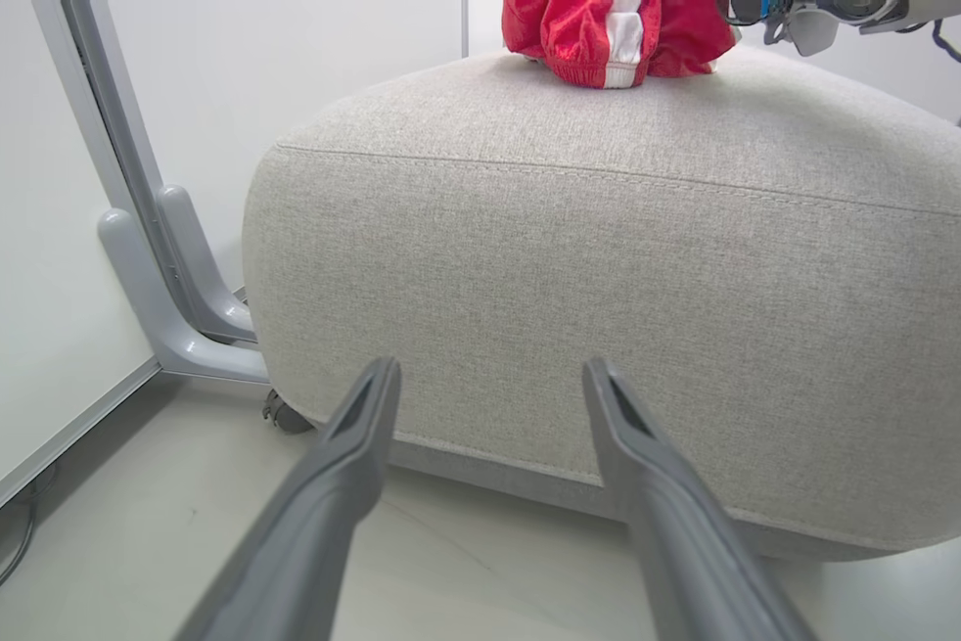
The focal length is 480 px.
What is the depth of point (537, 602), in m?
0.40
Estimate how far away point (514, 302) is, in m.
0.29
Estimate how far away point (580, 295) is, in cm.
27.9
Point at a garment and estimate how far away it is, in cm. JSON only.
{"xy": [604, 42], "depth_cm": 29.7}
